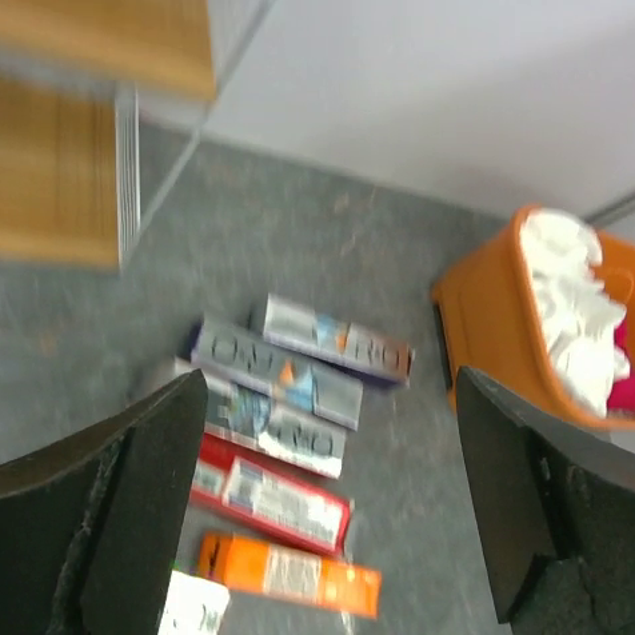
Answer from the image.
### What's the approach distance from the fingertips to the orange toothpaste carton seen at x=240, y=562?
3.9 centimeters

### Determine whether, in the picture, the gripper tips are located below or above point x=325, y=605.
above

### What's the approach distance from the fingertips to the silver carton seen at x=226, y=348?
21.0 centimeters

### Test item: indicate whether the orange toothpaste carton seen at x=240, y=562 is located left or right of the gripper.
left

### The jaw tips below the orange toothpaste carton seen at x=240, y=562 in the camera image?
no

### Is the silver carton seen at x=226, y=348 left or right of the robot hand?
left

